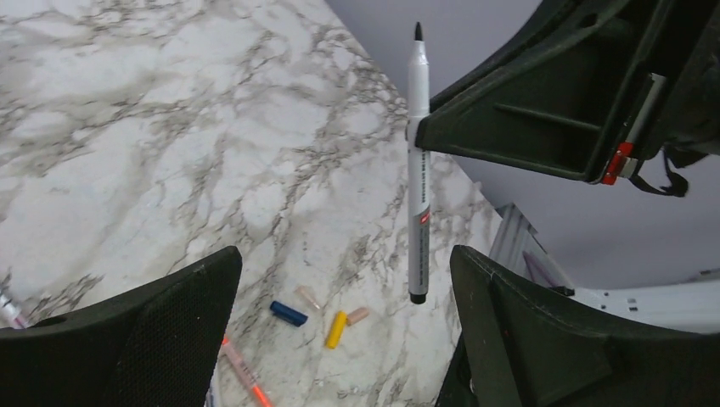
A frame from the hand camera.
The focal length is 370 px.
[request] From the wrist camera view, how far is the dark blue cap from the fingertips, in m?
[reply] approximately 0.267m
[request] How far does the grey-white pen @ <419, 89> sit to either side of the jaws, in m?
[reply] 0.031m to the right
[request] How much approach distance remains between the fingertips and the grey-white pen @ <419, 89>, in m?
[reply] approximately 0.053m
